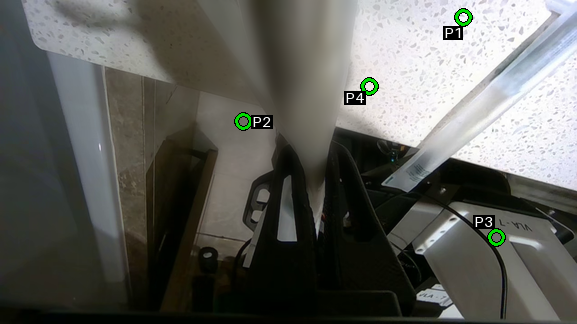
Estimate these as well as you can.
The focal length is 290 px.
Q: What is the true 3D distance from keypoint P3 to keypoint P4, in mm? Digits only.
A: 348
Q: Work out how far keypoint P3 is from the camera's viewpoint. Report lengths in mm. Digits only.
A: 421
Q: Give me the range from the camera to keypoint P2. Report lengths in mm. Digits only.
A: 1115
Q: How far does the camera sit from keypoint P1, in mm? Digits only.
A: 194
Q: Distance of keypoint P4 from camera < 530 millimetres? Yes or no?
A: Yes
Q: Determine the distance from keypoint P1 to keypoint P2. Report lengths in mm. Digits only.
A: 967
